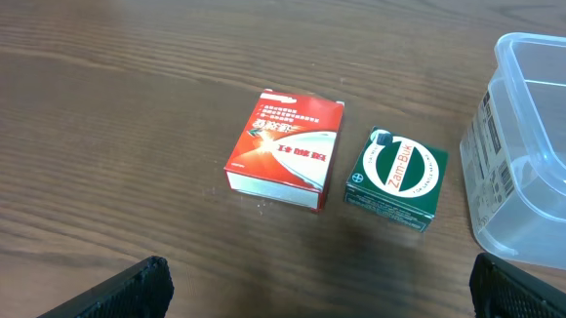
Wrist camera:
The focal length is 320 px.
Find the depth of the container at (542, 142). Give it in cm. 15.3
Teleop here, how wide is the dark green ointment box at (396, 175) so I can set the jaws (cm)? 6.1
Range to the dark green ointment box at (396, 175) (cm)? 22.7
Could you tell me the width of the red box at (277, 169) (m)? 0.069
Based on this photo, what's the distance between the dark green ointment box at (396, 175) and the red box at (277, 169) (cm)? 8.5
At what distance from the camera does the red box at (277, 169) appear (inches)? 8.7
